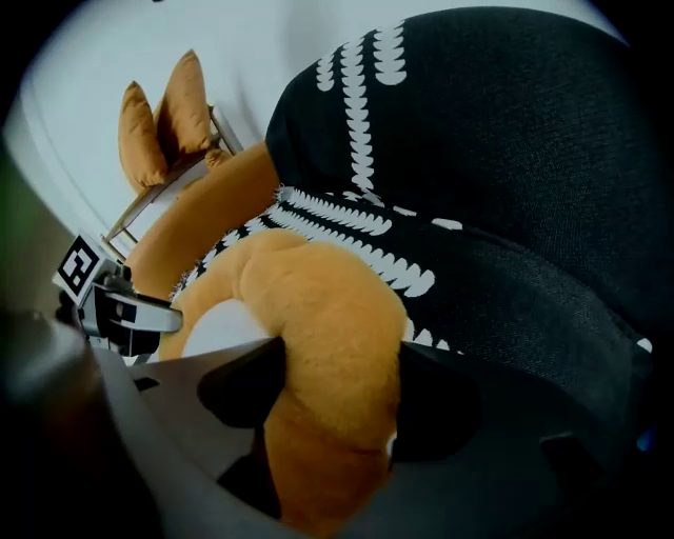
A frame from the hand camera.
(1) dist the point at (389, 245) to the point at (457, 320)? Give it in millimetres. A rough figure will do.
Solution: 119 millimetres
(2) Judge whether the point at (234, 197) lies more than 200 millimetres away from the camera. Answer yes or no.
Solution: yes
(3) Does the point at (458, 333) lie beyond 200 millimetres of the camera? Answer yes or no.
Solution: no
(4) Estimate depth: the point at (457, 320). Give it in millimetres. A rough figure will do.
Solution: 119 millimetres
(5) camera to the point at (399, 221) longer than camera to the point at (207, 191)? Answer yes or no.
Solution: no
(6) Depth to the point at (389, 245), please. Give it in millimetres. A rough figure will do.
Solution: 202 millimetres
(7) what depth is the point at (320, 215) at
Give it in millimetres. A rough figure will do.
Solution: 300 millimetres
